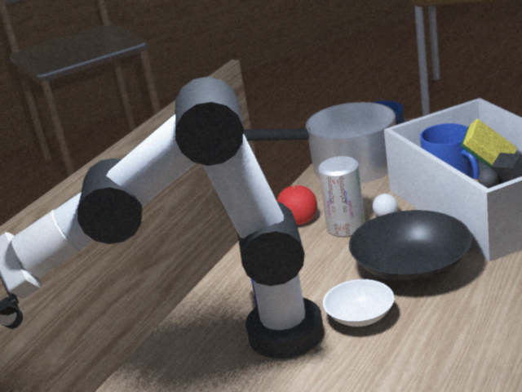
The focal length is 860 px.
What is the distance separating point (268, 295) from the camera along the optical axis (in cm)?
116.0

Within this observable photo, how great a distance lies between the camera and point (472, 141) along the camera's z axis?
1.405 metres

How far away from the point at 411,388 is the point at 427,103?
2315 millimetres

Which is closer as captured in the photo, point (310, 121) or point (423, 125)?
point (423, 125)

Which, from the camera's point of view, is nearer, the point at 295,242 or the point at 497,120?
the point at 295,242

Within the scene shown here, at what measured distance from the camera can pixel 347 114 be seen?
5.629ft

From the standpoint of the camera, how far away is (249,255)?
1.109 metres

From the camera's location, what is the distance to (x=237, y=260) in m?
1.429

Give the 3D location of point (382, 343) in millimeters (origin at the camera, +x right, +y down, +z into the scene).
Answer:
(167, 202, 1179)

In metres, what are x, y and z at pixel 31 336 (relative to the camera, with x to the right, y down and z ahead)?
(-0.395, 0.242, 1.475)

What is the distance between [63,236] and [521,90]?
264.9 cm

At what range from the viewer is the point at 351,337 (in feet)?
3.939

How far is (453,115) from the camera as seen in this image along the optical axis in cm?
154.7

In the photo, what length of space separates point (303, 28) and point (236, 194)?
3198 mm

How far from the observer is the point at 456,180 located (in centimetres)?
132.9

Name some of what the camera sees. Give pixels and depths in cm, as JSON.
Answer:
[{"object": "can", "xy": [342, 195], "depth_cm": 140.3}, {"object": "bowl", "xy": [358, 302], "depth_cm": 126.5}]

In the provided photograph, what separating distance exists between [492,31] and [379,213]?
2855 mm

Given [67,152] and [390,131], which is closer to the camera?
[390,131]
